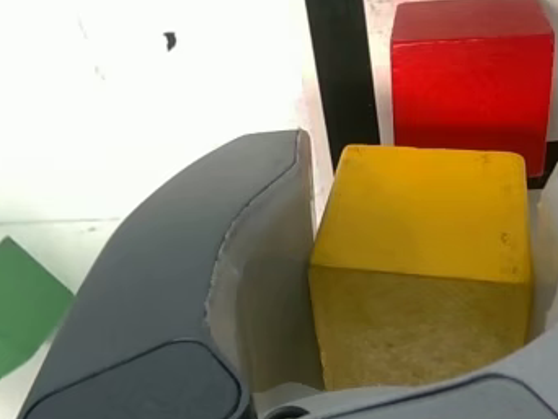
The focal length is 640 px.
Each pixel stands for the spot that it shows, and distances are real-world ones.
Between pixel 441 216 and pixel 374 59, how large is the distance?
9.9 cm

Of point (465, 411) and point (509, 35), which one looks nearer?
point (465, 411)

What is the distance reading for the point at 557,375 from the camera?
2.42 inches

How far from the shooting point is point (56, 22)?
0.218 meters

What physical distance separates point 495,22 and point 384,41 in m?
0.043

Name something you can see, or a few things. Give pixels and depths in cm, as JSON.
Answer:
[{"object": "red cube", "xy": [472, 74], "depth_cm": 15.6}]

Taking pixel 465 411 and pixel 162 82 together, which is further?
pixel 162 82

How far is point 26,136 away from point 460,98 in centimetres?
16.7

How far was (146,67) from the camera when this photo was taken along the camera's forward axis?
221 mm

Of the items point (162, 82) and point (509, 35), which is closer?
point (509, 35)

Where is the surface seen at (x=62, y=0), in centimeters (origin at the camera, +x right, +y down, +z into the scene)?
(-7.2, -7.0, 21.4)

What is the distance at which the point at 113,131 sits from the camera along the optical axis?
0.238m

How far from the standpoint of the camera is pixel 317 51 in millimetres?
205

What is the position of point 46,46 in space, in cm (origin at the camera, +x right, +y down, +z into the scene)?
(-8.1, -5.7, 22.4)

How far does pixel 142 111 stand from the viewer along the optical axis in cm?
23.0

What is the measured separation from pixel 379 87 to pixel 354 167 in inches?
3.37

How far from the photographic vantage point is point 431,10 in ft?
0.588

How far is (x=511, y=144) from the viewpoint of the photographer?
163 millimetres
